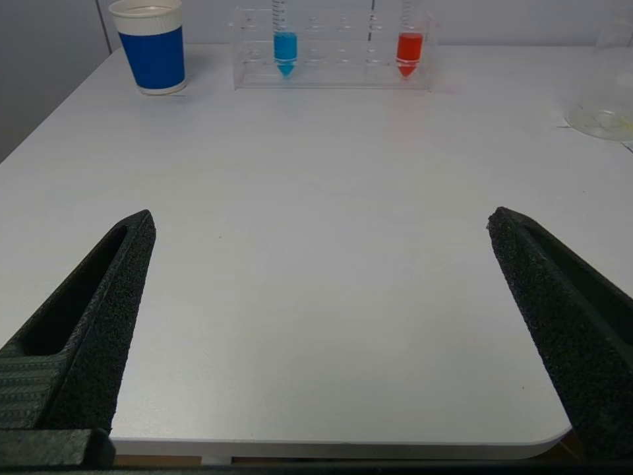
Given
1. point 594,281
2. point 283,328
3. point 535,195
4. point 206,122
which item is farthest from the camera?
point 206,122

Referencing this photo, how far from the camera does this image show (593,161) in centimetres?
40.4

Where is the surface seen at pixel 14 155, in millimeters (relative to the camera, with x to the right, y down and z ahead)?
(-291, -79, 391)

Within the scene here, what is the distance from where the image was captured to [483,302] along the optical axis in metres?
0.275

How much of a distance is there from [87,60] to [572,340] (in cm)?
79.3

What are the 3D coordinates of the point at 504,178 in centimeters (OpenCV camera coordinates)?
(16.4, -5.2, 38.0)

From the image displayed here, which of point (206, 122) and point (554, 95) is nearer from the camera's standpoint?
point (206, 122)

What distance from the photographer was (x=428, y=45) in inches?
20.97

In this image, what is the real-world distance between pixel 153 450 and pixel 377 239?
0.197m

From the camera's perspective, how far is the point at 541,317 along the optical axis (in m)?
0.100

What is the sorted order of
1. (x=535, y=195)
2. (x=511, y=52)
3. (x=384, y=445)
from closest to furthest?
(x=384, y=445) → (x=535, y=195) → (x=511, y=52)

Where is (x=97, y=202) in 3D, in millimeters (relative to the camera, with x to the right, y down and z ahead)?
(-182, -29, 341)

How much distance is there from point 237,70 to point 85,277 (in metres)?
0.478

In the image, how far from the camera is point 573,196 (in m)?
0.362

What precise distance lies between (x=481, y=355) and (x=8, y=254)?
32.4 centimetres

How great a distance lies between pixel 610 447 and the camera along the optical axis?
0.077 m

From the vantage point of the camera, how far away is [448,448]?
0.210 metres

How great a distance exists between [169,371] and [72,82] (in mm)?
674

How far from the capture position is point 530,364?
0.794ft

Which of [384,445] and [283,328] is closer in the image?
[384,445]

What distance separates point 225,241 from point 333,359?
0.122 metres

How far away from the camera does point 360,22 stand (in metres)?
0.639
